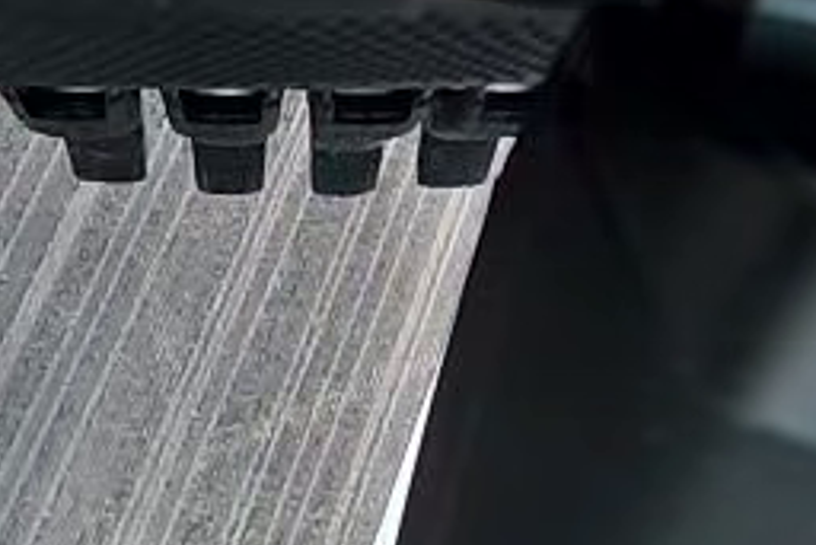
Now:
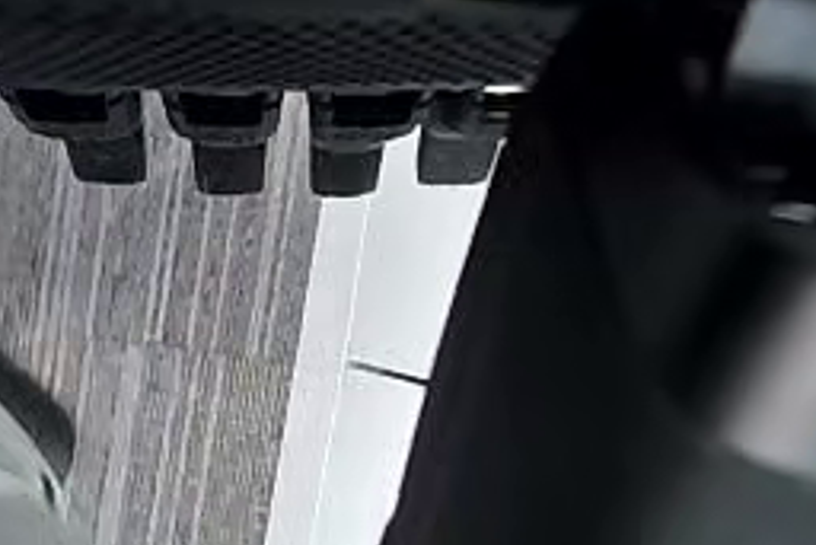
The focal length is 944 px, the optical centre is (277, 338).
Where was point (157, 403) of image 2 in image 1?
out of view
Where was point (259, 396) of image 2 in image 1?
out of view
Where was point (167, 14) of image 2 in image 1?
on the gripper
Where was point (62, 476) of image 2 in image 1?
out of view
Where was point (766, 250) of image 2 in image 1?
on the gripper
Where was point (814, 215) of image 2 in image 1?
on the gripper
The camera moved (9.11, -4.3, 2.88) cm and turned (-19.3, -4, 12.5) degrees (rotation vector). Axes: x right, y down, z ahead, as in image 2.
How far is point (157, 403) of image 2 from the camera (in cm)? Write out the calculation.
In image 1: out of view, so can't triangulate
Depth ~ 59.6 cm
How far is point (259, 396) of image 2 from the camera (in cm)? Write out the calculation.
In image 1: out of view, so can't triangulate
Depth ~ 61.2 cm
